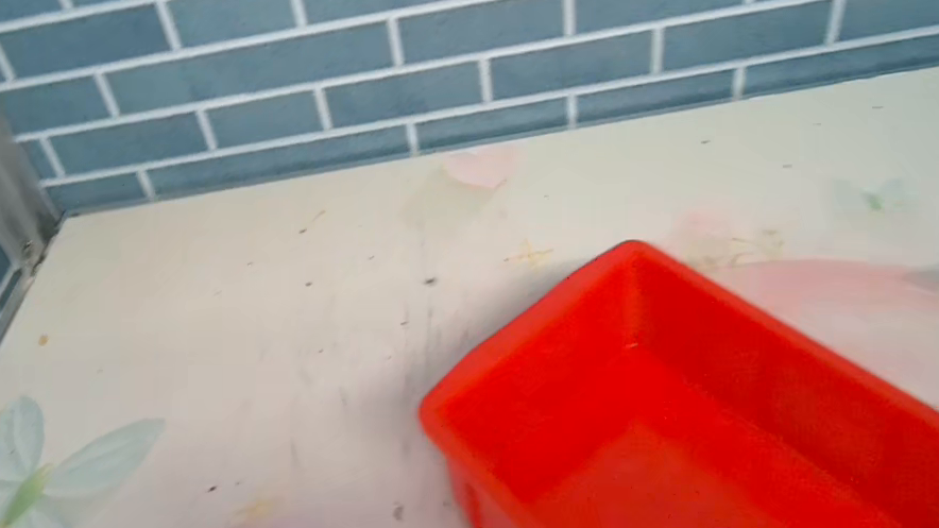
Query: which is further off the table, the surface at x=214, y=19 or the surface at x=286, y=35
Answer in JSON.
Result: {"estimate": "surface at x=214, y=19"}
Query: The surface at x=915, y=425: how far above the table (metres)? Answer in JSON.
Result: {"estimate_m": 0.052}
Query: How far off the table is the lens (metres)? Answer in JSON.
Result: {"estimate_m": 0.292}
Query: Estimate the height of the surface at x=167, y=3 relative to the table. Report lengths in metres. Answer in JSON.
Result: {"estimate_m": 0.125}
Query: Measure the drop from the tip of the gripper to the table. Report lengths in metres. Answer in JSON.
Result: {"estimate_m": 0.197}
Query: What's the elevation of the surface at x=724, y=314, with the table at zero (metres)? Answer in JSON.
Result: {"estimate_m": 0.050}
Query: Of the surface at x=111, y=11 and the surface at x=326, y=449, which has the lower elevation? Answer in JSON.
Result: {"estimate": "surface at x=326, y=449"}
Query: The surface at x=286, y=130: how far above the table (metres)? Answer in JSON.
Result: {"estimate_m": 0.016}
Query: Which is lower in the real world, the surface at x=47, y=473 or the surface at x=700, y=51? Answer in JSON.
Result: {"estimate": "surface at x=47, y=473"}
